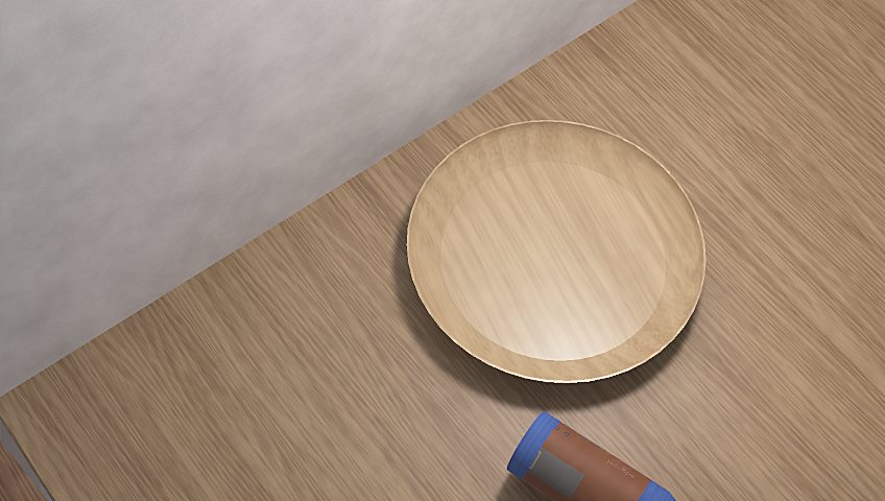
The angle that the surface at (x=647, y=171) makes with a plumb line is 48 deg.
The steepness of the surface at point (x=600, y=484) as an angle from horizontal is 14 deg.
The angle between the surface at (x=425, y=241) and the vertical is 57 deg.
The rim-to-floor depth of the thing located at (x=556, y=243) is 2.2 centimeters.
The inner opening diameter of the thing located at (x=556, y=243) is 23.9 centimeters.
